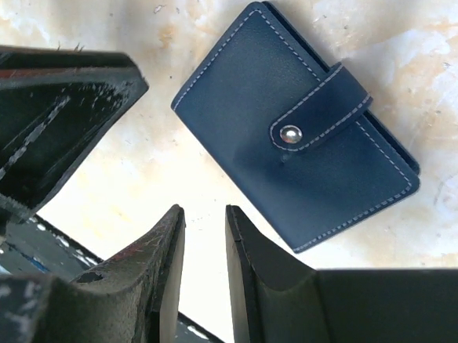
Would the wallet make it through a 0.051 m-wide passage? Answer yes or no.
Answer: no
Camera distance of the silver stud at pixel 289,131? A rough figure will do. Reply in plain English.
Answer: It's roughly 0.15 m from the lens.
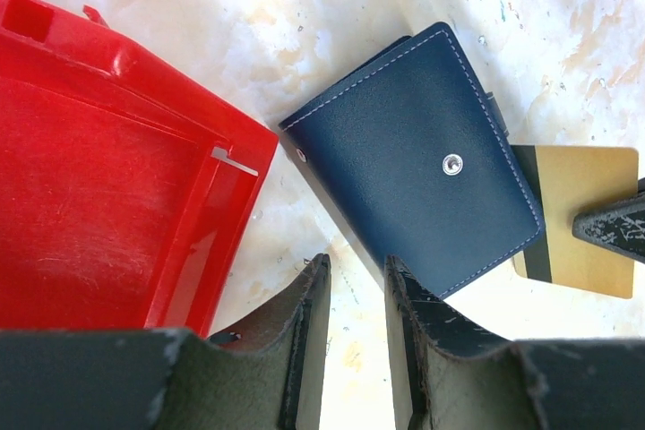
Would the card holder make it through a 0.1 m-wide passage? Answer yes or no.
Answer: yes
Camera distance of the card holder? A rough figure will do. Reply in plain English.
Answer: It's roughly 0.15 m from the lens.
